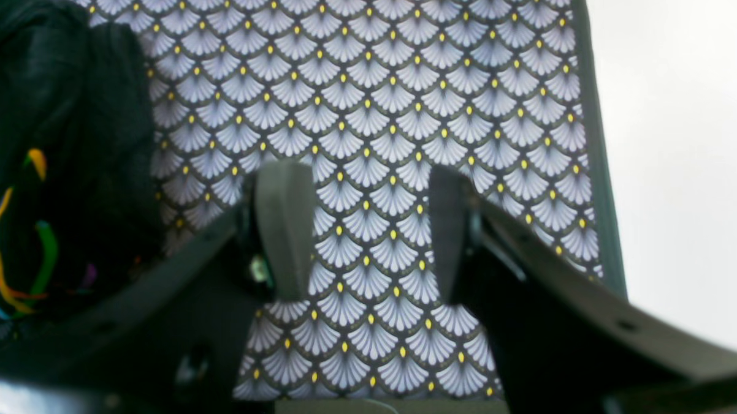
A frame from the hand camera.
Work out how far the spot at <271, 237> is from the camera's viewpoint. Give it in centimetres. A rough figure will do. Number only.
9
How far back from the lens is the T-shirt at <68, 143>, in centimetres? A rough figure will do. Number only.
22
Checking: how far is the spot at <14, 235> from my camera right now, in centimetres? A rough figure will do. Number only.
18
Work out how far the spot at <406, 109> is from the camera's viewpoint. Give it in centimetres. A rough figure will do. Number only.
25
Camera-to-spot at <300, 149> range, in centimetres? A rough figure will do. Number only.
25
Between the T-shirt at <68, 143> and the spot at <14, 235>, how far is it, in centimetres? A rough figure will do. Number only.
7
What's the distance to the spot at <116, 207> from the camera position, in centimetres? A rough figure will do. Number only.
22
